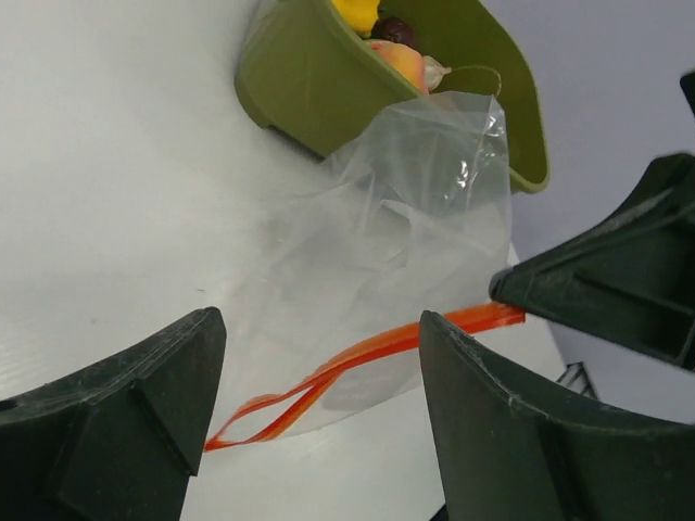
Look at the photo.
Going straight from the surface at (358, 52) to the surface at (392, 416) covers 14.1 in.
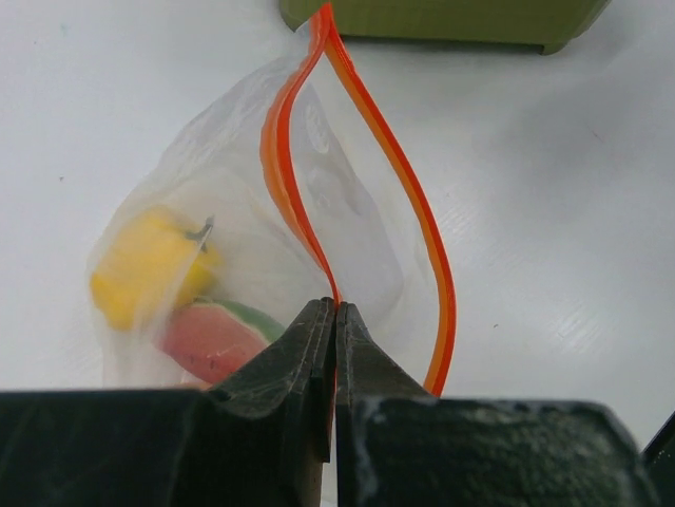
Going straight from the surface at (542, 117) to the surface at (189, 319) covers 15.4 in.
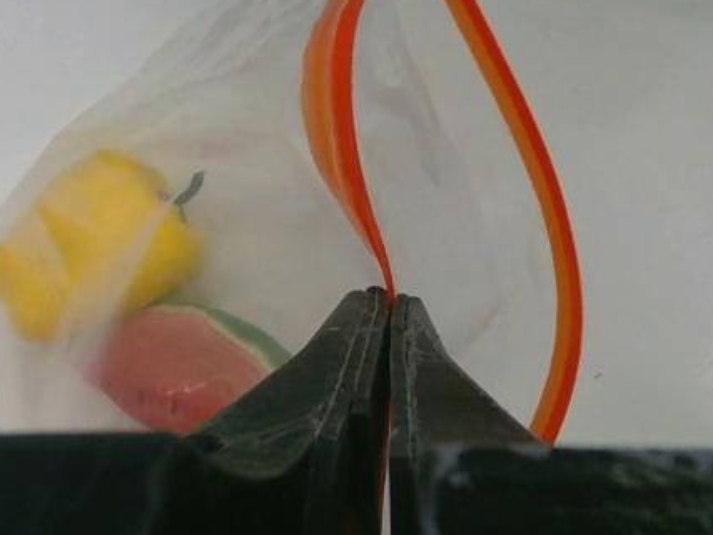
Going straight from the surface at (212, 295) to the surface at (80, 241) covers 2.2 in.
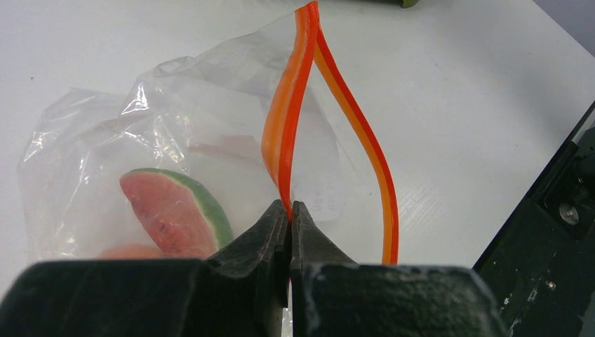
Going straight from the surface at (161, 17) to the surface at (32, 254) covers 11.4 in.
